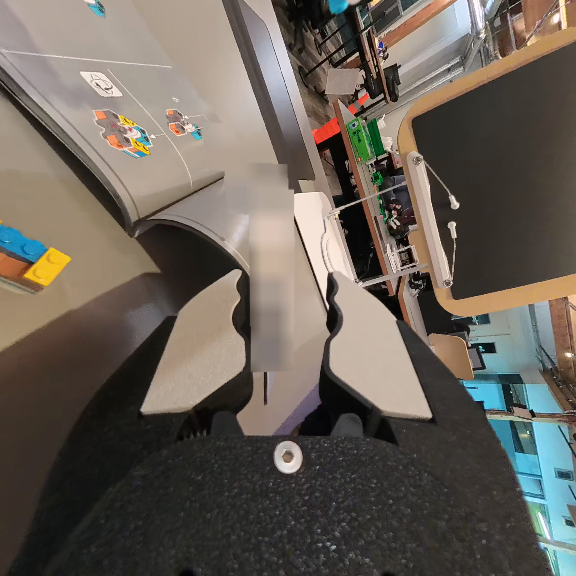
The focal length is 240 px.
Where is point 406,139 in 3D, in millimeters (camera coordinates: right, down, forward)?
(173, -216, 352)

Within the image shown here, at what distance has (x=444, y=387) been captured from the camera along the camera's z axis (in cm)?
7.0

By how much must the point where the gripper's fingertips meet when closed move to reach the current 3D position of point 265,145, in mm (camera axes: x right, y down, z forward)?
(-30, -179, 172)

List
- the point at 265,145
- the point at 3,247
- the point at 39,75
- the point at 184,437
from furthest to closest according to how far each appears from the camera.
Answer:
the point at 265,145 > the point at 39,75 > the point at 3,247 > the point at 184,437

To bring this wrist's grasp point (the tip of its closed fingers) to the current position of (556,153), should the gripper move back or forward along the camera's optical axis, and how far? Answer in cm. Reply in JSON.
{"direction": "forward", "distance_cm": 17.5}

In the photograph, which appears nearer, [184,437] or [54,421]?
[184,437]

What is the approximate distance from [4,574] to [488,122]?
21.72 inches

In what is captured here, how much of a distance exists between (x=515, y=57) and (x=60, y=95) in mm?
477

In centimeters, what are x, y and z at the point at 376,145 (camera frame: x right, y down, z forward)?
(61.9, -99.1, 168.3)

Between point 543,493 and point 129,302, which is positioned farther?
point 543,493

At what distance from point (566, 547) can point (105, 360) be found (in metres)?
7.826

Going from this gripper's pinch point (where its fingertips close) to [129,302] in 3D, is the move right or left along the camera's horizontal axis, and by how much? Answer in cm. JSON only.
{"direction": "left", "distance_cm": 9.5}

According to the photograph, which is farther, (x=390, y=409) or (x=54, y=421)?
(x=54, y=421)

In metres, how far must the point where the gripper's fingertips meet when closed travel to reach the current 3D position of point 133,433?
0.104

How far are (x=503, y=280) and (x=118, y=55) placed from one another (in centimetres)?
51.4

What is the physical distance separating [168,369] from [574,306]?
24.856ft

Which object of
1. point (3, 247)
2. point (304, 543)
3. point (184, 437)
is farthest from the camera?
point (3, 247)

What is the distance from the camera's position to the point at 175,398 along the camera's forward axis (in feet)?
0.211

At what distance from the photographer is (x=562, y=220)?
33.8 centimetres

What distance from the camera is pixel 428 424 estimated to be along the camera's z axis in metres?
0.061

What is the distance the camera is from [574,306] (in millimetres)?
4896

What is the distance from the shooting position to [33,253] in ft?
0.336

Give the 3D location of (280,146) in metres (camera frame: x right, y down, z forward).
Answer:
(-0.011, -0.207, 0.353)

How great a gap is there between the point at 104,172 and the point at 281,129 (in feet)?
1.030

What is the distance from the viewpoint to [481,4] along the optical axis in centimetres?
428.4

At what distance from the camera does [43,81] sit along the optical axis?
0.392 ft

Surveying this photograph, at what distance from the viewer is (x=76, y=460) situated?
0.052 m
